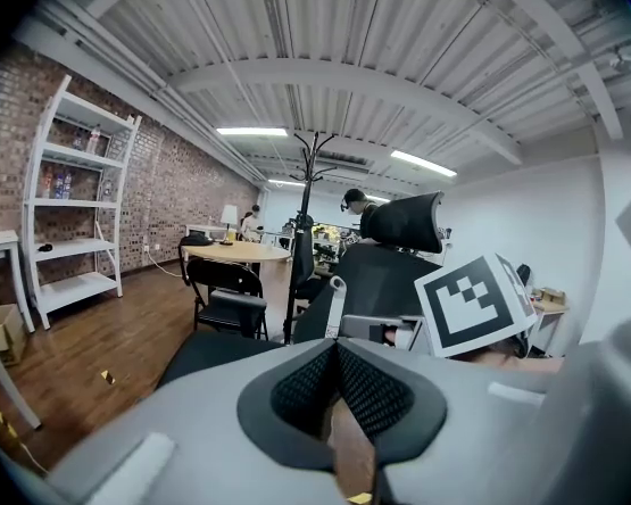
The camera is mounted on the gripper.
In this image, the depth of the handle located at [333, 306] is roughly 30 centimetres.
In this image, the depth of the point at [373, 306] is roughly 43 centimetres.
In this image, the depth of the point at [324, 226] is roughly 503 centimetres.
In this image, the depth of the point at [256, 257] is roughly 127 centimetres.
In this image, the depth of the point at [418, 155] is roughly 300 centimetres.
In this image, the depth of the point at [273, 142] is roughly 341 centimetres.
